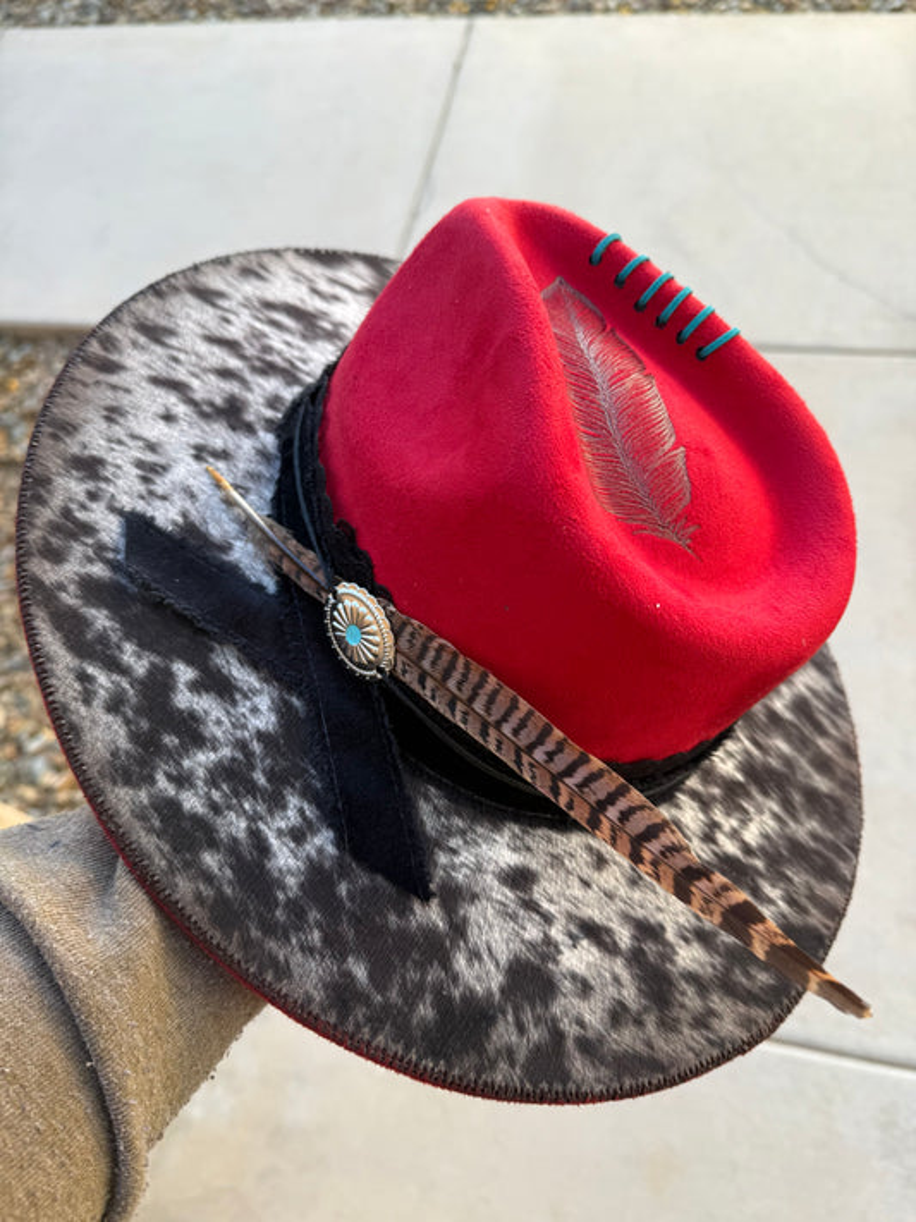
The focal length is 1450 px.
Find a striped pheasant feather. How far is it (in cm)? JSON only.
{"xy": [562, 772], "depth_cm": 52.7}
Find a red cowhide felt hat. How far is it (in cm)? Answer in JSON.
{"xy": [459, 647], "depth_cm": 53.5}
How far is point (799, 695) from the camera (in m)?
0.693
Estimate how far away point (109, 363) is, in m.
0.625
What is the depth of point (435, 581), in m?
0.526
